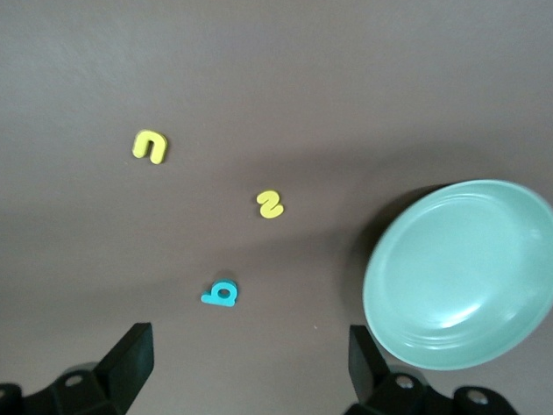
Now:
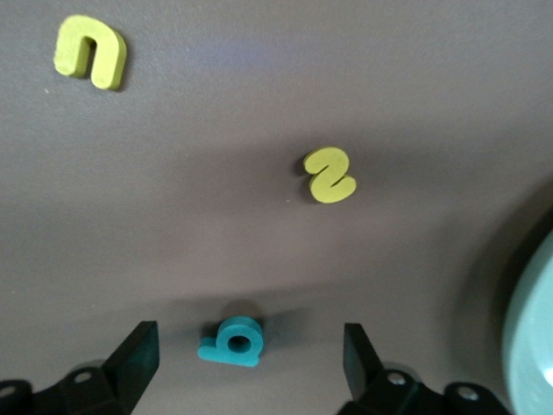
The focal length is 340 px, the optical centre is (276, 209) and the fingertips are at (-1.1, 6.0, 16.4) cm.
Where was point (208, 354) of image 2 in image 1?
[206, 299]
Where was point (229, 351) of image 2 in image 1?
[218, 297]
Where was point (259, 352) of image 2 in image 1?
[235, 298]
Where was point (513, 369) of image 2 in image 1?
[365, 298]
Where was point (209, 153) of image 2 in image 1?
[207, 192]
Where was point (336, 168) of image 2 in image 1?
[272, 200]
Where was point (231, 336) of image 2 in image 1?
[219, 289]
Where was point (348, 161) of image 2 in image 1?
[278, 197]
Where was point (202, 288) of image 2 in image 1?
[203, 262]
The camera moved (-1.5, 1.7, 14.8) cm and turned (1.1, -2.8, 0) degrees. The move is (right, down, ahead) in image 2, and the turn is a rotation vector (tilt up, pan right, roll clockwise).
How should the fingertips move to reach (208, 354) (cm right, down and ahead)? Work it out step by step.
In image 1: (206, 299)
Lens distortion: small
Without the rotation = (206, 299) rotated by (-1.1, 2.8, 0) degrees = (223, 305)
Parallax in y = 305 - 354 = -49 px
Pixels from centre = 305 - 209 = 96 px
Depth = (focal length * move down - pixels from centre * move ahead) / parallax = (340 * 1.7 - 96 * 14.8) / (-49) = (578 - 1420.8) / (-49) = -842.8 / (-49) = 17.2 cm
Right of the camera = (x - centre x) * depth / focal length = (208 - 276) * 17.2 / 340 = -3.4 cm
Down from the camera = (y - centre y) * depth / focal length = (354 - 209) * 17.2 / 340 = 7.3 cm
Offset = (right, down, depth) - fingertips = (-3.4, 7.3, 17.2) - (-1.1, 6.0, 16.4) = (-2.3, 1.3, 0.8) cm
Between the fingers? maybe
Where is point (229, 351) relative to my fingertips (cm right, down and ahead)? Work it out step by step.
In image 1: (218, 297)
Lens distortion: small
Without the rotation = (218, 297) rotated by (-1.1, 2.8, 0) degrees = (235, 303)
Parallax in y = 303 - 351 = -48 px
Pixels from centre = 303 - 209 = 94 px
Depth = (focal length * move down - pixels from centre * move ahead) / parallax = (340 * 1.7 - 94 * 14.8) / (-48) = (578 - 1391.2) / (-48) = -813.2 / (-48) = 16.9 cm
Right of the camera = (x - centre x) * depth / focal length = (229 - 276) * 16.9 / 340 = -2.3 cm
Down from the camera = (y - centre y) * depth / focal length = (351 - 209) * 16.9 / 340 = 7.1 cm
Offset = (right, down, depth) - fingertips = (-2.3, 7.1, 16.9) - (-1.1, 6.0, 16.4) = (-1.2, 1.1, 0.5) cm
Between the fingers? maybe
